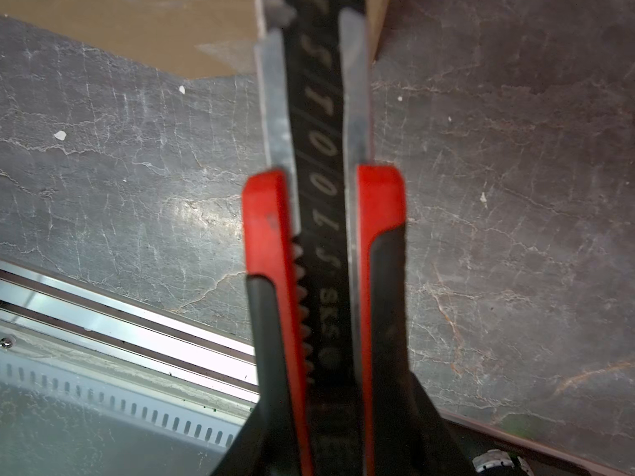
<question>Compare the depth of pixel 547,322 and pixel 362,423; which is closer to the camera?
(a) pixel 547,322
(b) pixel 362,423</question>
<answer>(b) pixel 362,423</answer>
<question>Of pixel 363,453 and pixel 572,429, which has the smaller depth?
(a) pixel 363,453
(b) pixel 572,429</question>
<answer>(a) pixel 363,453</answer>
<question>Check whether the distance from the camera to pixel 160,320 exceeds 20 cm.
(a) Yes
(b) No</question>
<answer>(a) Yes</answer>
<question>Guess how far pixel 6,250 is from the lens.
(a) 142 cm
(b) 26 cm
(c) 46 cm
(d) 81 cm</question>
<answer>(b) 26 cm</answer>
